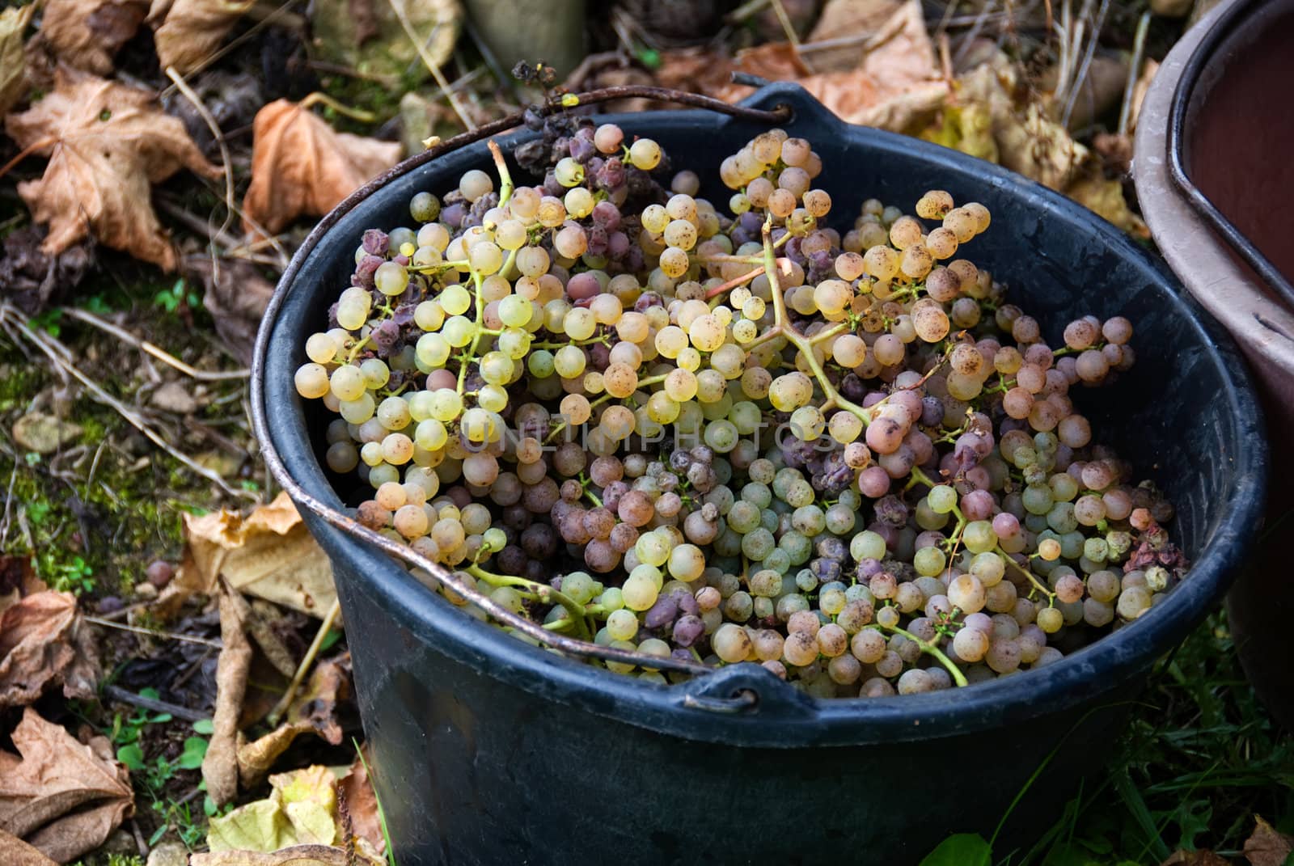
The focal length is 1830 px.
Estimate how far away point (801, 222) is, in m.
0.586
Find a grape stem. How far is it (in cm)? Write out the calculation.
Pixel: (797, 335)
Edges: (763, 224), (864, 426)
Span in pixels = √((864 − 763)² + (426 − 224)²) = 226 px
Actual span ≈ 6.9 cm
Depth = focal length × actual span / span in pixels = 1830 × 6.9 / 226 = 55.9 cm
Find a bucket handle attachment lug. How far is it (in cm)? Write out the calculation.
Pixel: (746, 693)
Edges: (685, 687), (812, 699)
Span in pixels = √((812 − 685)² + (699 − 687)²) = 128 px
Actual span ≈ 3.3 cm
Depth = focal length × actual span / span in pixels = 1830 × 3.3 / 128 = 47.2 cm
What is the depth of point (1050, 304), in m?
0.631
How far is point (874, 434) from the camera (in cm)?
54.3
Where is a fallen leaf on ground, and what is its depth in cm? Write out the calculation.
Pixel: (228, 699)
Edges: (220, 803), (236, 593)
Span in pixels = √((236 − 220)² + (803 − 593)²) = 211 px
Actual span ≈ 7.9 cm
Depth = focal length × actual span / span in pixels = 1830 × 7.9 / 211 = 68.5 cm
